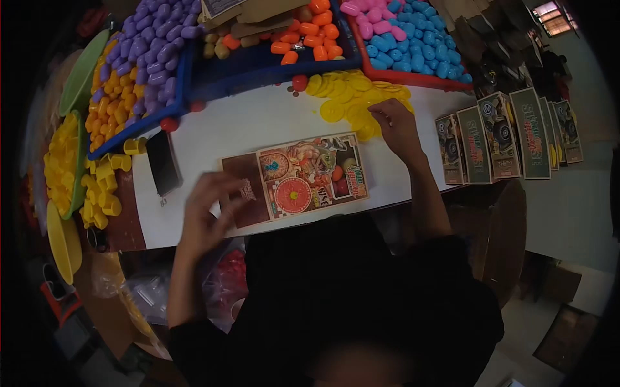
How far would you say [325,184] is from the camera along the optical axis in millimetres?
347

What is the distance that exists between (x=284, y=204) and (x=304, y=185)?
1.89 inches

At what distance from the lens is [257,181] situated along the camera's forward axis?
0.32 m

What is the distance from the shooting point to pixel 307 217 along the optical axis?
0.42 m

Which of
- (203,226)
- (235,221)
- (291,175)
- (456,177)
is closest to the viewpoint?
(203,226)

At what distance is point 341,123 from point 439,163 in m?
0.29

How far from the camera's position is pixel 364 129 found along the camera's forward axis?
42.1cm

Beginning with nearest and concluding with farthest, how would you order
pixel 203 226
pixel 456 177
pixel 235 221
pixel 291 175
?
pixel 203 226, pixel 235 221, pixel 291 175, pixel 456 177

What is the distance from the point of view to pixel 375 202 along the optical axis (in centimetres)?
44.0

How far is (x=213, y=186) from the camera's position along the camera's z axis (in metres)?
0.22

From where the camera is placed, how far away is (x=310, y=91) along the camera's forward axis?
1.278 feet

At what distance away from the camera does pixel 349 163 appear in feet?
1.20

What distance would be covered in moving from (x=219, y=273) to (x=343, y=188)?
0.92 metres

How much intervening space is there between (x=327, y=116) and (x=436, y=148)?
0.31m

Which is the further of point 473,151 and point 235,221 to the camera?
point 473,151

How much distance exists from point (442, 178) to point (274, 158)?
1.419ft

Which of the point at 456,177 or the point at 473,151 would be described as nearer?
the point at 473,151

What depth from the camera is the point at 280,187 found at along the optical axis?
0.33 metres

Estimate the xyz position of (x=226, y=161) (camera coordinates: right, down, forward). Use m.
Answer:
(-0.160, -0.051, 0.297)

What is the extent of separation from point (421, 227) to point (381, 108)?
9.14 inches

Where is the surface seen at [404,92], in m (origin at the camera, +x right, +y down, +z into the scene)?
(0.203, -0.250, 0.422)

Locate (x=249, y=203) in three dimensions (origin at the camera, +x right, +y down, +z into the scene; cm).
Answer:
(-12.4, 1.7, 31.5)

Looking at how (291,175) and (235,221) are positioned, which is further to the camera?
(291,175)
